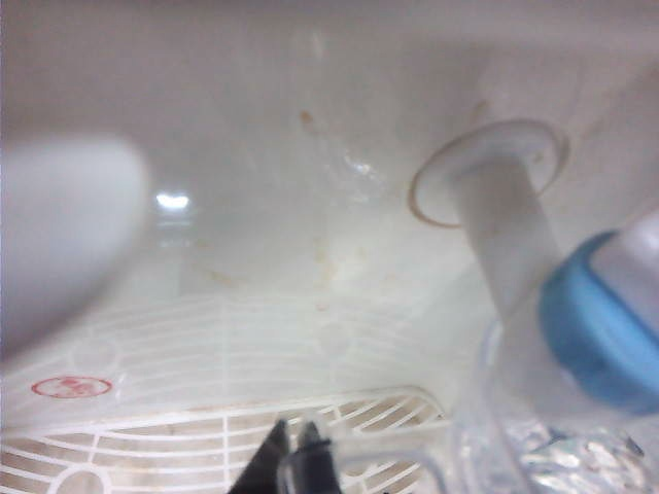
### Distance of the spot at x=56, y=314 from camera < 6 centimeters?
No

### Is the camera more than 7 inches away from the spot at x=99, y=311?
No

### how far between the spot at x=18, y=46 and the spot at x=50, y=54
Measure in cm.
Roughly 0.4 centimeters

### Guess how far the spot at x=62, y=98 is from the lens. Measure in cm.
Roughly 6.6 centimeters

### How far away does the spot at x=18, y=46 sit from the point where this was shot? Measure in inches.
Roughly 2.4 inches

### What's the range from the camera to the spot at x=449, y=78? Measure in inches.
Roughly 2.9 inches

